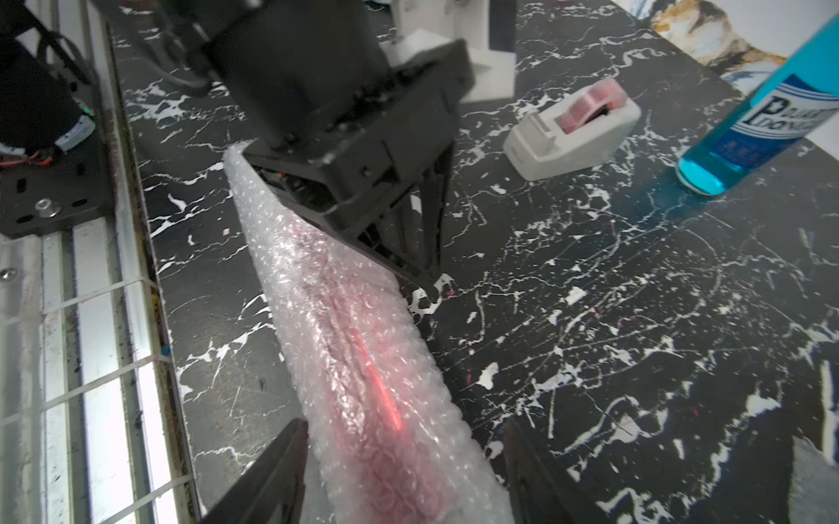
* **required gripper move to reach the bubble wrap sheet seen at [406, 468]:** 0.2 cm to the left / 6.2 cm down / 2.6 cm forward
